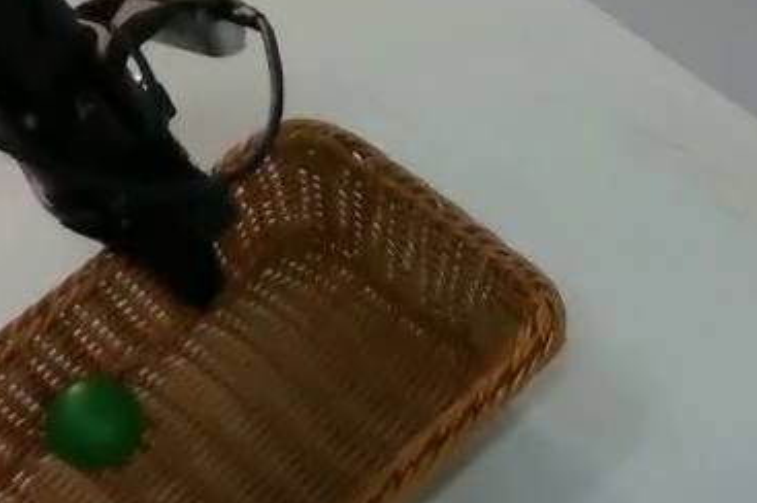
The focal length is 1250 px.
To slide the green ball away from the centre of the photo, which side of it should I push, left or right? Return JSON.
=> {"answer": "right"}
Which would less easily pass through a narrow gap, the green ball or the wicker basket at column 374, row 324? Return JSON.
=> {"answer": "the wicker basket"}
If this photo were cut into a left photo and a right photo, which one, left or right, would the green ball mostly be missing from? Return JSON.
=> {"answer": "right"}
